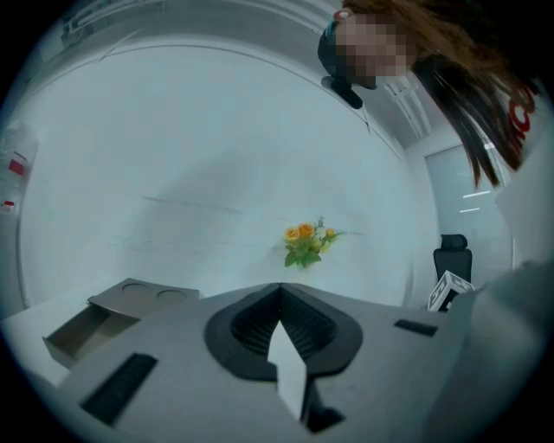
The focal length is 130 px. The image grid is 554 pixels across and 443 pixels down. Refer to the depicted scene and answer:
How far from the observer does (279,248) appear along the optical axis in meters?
0.460

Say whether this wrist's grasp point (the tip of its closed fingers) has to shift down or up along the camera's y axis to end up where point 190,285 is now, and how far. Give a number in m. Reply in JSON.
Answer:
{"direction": "down", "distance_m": 0.151}

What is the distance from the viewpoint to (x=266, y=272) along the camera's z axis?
0.433 m

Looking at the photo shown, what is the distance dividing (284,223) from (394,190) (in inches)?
46.04

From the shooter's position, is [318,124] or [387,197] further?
[387,197]

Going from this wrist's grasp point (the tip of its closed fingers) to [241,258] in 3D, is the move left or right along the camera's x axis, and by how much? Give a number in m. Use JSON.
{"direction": "left", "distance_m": 0.127}

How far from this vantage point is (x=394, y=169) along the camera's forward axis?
1.018 m

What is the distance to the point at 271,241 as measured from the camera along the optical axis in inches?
17.76

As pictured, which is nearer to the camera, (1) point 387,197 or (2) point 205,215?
(2) point 205,215

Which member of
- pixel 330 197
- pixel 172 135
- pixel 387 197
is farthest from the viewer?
pixel 387 197

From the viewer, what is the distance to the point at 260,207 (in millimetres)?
448

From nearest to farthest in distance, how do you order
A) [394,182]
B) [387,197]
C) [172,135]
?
[172,135] → [387,197] → [394,182]

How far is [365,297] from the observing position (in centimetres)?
63.7

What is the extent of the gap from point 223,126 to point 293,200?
399 millimetres

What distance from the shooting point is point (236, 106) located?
0.439 m

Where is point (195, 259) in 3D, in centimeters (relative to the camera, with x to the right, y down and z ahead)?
(-25.2, 12.0, 35.2)

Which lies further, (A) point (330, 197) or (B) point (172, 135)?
(A) point (330, 197)

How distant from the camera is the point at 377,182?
0.803 m

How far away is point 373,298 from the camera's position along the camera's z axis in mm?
672

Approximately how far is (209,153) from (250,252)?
14.52 inches

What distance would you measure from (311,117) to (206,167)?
0.615 meters

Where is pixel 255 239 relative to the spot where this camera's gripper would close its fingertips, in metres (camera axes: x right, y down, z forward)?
(-0.081, 0.011, 0.322)

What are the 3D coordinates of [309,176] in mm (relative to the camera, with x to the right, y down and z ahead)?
(140, -189, 544)

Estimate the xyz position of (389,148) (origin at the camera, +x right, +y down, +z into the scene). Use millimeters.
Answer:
(1207, -780, 1044)

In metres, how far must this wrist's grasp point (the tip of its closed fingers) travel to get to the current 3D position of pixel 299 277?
0.412

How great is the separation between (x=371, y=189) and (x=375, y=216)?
0.594 feet

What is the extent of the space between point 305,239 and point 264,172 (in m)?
0.286
